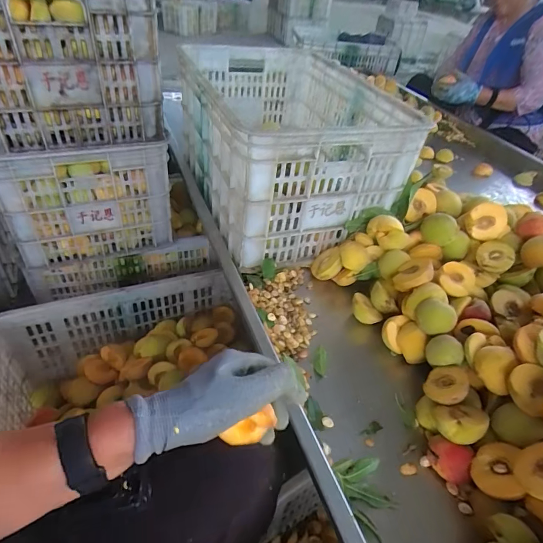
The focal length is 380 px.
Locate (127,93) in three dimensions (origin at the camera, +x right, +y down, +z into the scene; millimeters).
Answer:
(-267, -330, 706)

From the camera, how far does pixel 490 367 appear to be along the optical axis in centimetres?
48.5

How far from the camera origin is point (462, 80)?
1280 millimetres

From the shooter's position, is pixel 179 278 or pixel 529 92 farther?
pixel 529 92

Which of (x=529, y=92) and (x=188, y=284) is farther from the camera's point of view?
(x=529, y=92)

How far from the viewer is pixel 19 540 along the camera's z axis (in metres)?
0.332

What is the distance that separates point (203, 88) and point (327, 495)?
0.664 meters

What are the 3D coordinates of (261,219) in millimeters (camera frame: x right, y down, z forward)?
(-17, -87, 642)

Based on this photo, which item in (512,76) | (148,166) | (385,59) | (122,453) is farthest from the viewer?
(385,59)

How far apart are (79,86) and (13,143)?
158 millimetres

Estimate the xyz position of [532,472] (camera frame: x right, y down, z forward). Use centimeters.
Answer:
(27.4, 21.1, 40.0)

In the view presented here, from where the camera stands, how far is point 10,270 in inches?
43.37

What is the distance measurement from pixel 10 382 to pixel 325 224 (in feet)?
2.257

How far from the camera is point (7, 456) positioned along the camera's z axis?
0.294 m

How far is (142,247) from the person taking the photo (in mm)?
910

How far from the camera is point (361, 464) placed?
0.465 metres

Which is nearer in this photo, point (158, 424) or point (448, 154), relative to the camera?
point (158, 424)

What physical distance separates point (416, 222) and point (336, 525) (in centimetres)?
53.2

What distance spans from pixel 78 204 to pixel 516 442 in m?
0.834

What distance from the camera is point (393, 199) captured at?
2.349 feet

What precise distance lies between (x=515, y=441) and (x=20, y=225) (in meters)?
0.893

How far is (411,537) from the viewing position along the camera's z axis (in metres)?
0.433

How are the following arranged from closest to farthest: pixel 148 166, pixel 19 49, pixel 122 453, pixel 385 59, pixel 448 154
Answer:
pixel 122 453 < pixel 19 49 < pixel 148 166 < pixel 448 154 < pixel 385 59
